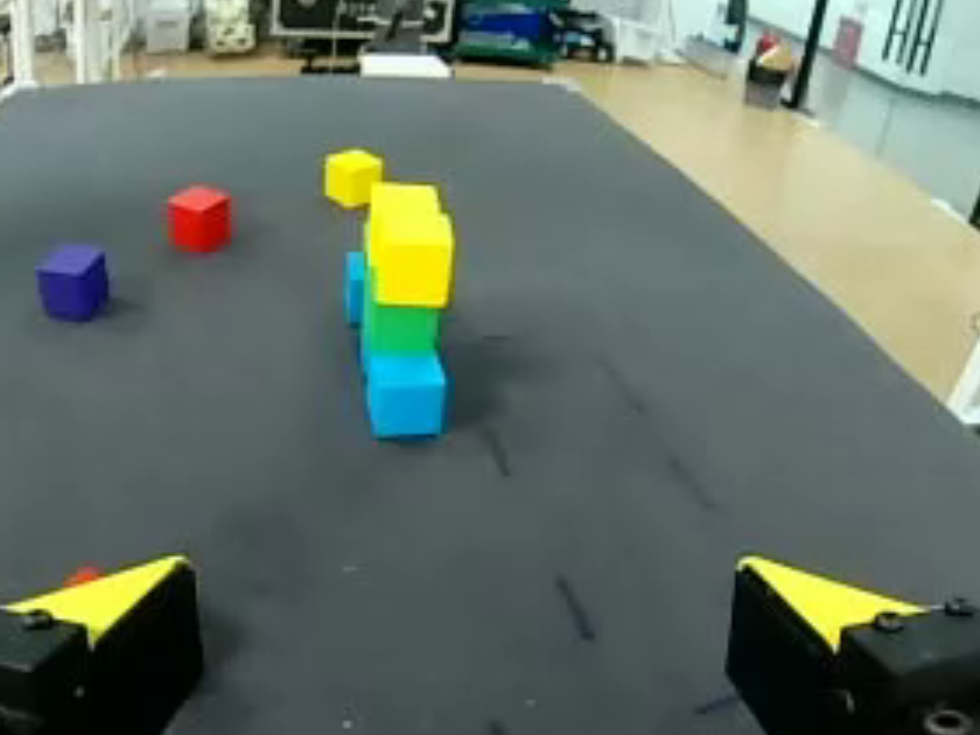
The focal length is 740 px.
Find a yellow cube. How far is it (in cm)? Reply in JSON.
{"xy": [411, 250], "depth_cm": 30.4}
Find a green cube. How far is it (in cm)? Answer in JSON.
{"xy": [386, 327], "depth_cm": 32.4}
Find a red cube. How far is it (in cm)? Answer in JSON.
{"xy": [201, 211], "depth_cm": 43.1}
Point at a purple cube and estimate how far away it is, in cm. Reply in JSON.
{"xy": [75, 285], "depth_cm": 35.4}
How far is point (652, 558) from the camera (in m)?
0.286
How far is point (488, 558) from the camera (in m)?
0.277
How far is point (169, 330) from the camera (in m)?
0.372
